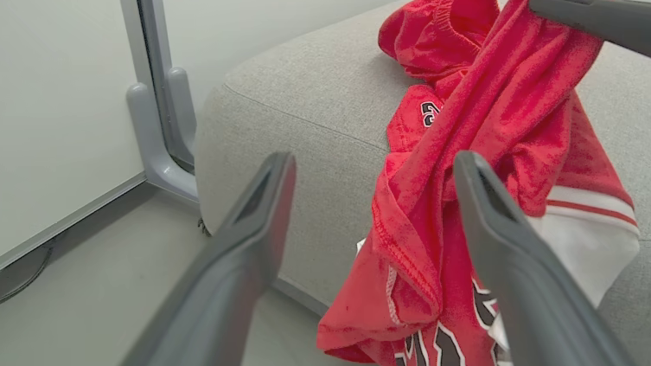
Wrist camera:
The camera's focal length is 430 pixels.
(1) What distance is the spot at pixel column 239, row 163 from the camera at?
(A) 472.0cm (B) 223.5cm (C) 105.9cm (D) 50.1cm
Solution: D
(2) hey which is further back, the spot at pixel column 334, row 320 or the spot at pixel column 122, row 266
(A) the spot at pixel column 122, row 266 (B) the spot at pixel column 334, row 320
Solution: A
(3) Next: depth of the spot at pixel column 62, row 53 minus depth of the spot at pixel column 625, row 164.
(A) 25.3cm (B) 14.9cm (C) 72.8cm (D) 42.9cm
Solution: A
